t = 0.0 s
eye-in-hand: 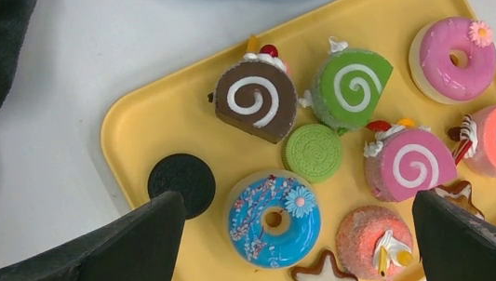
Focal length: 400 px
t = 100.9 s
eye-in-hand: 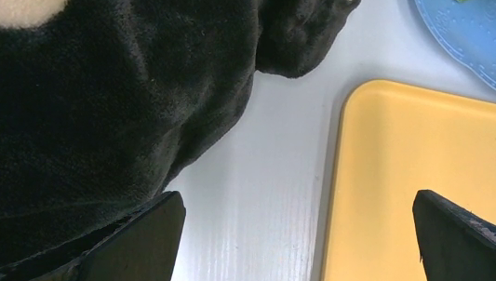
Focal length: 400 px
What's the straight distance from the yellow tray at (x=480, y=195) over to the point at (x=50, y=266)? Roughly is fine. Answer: about 35 cm
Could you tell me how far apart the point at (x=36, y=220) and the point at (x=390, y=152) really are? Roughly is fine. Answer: about 26 cm
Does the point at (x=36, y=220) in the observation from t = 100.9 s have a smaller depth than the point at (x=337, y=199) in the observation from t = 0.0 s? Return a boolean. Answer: true
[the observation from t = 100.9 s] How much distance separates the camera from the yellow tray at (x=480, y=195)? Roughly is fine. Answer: about 33 cm
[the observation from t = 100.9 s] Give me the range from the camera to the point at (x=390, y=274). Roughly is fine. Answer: about 31 cm
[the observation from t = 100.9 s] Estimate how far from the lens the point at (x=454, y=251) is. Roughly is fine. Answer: about 11 cm
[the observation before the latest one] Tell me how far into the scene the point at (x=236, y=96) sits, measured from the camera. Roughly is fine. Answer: about 27 cm
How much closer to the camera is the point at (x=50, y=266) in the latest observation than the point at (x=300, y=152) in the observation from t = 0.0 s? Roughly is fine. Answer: 21 cm
